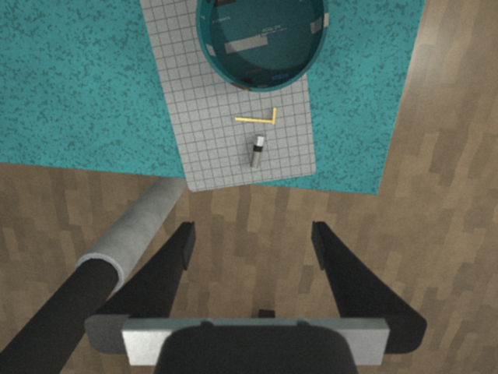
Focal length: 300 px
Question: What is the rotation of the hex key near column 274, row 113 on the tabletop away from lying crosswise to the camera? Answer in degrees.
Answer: 4°

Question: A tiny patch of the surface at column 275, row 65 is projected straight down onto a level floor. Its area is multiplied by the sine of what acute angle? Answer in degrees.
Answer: 90°

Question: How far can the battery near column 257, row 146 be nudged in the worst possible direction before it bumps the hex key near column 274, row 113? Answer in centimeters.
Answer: 1.7 centimetres

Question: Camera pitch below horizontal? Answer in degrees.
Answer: 68°

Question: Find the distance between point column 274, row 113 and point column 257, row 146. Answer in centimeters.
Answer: 5.4 centimetres

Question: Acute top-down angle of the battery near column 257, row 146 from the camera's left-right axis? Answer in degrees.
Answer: 79°

